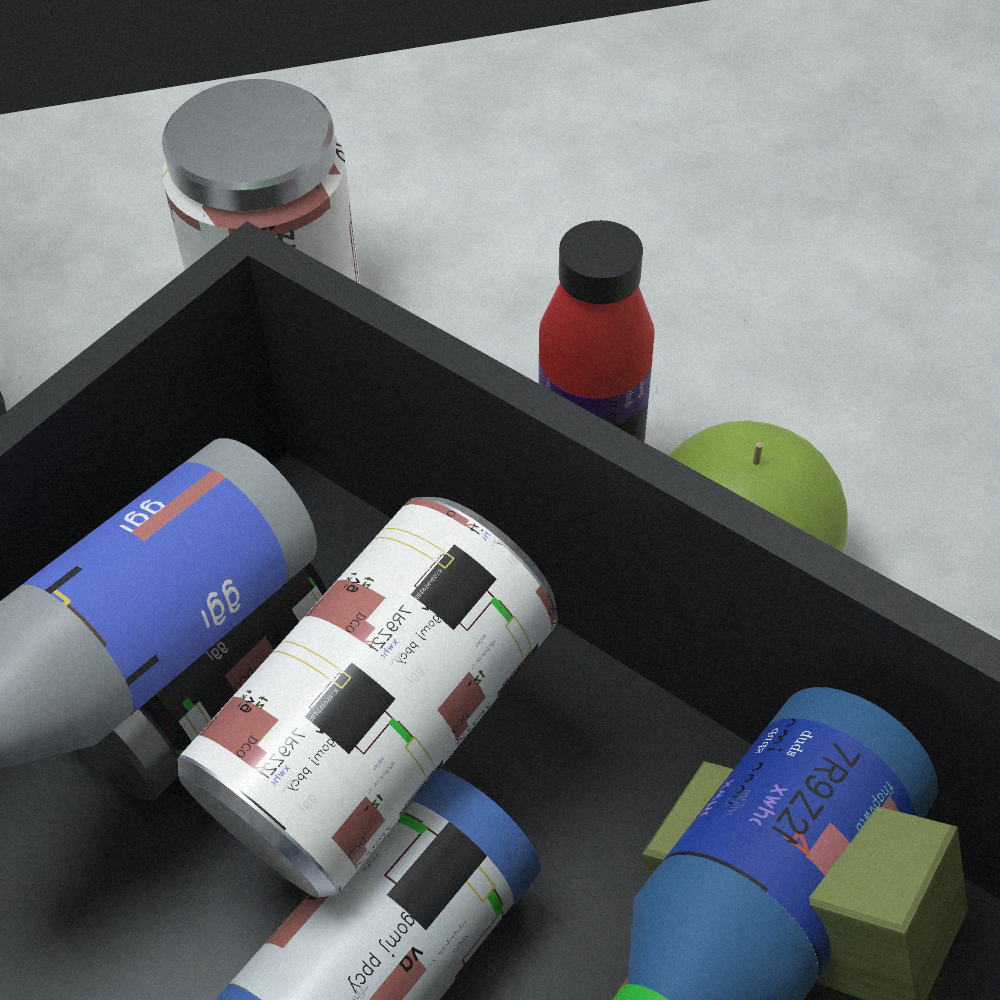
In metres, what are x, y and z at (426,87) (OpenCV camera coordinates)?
(-0.040, -0.223, 0.825)

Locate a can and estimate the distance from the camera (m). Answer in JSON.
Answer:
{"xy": [370, 693], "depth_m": 0.467}

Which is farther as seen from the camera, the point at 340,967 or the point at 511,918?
the point at 511,918

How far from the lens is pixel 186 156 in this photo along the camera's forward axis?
62.3 cm

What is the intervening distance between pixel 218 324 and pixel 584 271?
0.14m

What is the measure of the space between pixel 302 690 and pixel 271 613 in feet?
0.29

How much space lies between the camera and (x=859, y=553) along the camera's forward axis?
2.076 feet

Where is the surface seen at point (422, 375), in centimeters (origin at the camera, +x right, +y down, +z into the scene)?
(-2.8, -4.5, 55.1)

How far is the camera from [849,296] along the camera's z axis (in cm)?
72.4

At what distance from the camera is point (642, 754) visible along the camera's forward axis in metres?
0.57

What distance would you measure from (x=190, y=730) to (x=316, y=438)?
15.3 cm

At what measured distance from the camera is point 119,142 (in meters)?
0.80

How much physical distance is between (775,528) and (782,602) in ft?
0.09

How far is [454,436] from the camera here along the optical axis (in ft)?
1.85

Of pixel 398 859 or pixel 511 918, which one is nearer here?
pixel 398 859

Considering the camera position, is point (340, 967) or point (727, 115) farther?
point (727, 115)

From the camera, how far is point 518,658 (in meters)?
0.50

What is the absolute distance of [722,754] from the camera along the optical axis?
1.882 feet
